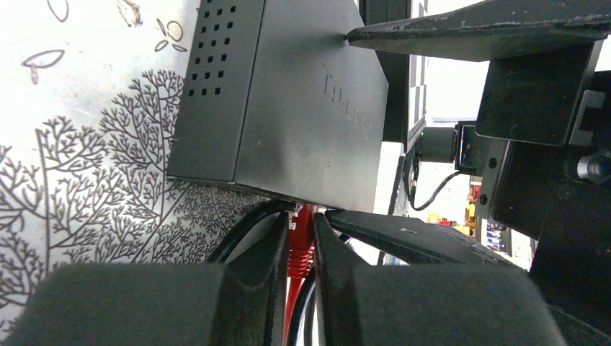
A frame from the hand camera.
Query: I'd like to know the distance between the spot at pixel x=279, y=140 and the red plug at x=300, y=245. Give it in cm.
Result: 6.0
Query: Where along the depth axis is the red plug at x=300, y=245, counting from the camera? Give it in cm.
Result: 13.8
Query: Distance from camera to the spot at pixel x=498, y=221: does it exceed 6 cm? (yes/no)
Result: Yes
Query: I'm wondering how far the spot at pixel x=498, y=221 is from the spot at pixel x=533, y=215. Give it in cm.
Result: 1.6
Query: please estimate depth for the spot at pixel x=533, y=215
Give it in cm.
Result: 14.6
